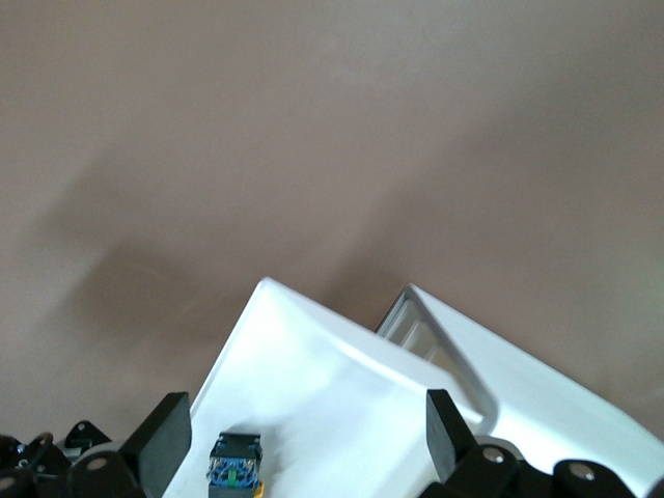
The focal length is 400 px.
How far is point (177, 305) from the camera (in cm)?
51.8
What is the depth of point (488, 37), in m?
0.45
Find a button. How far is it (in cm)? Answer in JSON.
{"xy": [234, 461], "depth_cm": 29.0}
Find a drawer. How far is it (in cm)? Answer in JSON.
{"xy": [311, 364], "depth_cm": 30.7}
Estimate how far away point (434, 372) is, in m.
0.28
